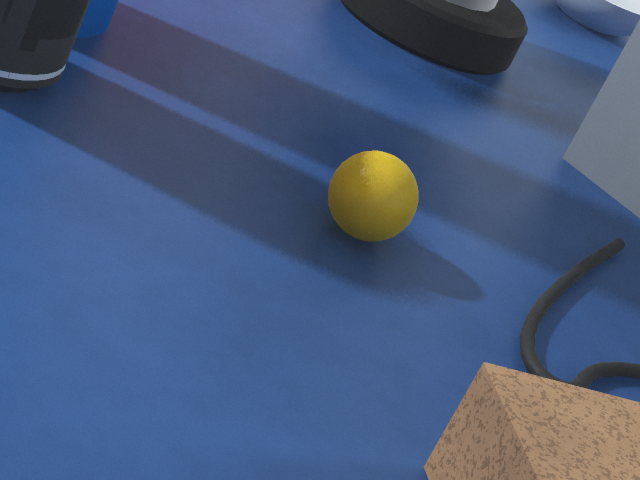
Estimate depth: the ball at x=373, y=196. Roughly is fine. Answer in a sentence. Its depth is about 701 mm.
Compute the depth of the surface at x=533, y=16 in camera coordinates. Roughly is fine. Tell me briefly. Around 1209 mm.
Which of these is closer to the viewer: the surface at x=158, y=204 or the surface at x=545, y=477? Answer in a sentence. The surface at x=545, y=477 is closer to the camera.
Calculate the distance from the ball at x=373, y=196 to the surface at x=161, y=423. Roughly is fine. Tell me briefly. Just about 203 mm.
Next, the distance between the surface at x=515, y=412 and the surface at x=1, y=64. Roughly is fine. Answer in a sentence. I get 295 mm.
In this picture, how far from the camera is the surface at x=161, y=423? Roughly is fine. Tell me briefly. 534 mm or so.
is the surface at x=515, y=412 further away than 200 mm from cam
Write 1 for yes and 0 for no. 1
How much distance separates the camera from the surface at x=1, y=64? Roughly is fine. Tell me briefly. Roughly 687 mm from the viewpoint.
